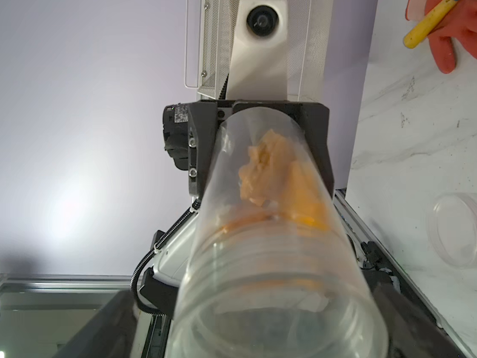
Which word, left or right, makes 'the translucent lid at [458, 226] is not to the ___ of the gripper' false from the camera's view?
Right.
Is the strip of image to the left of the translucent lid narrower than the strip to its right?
No.
